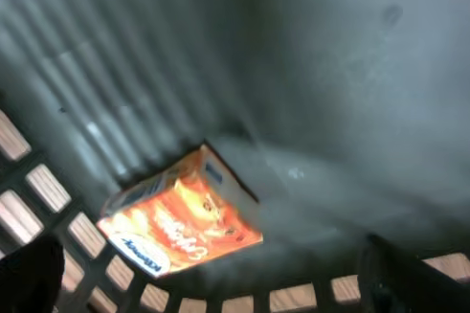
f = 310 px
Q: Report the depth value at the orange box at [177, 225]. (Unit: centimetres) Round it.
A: 16 cm
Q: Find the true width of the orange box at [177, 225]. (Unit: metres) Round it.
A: 0.05 m
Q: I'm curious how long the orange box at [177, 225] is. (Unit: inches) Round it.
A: 3 in
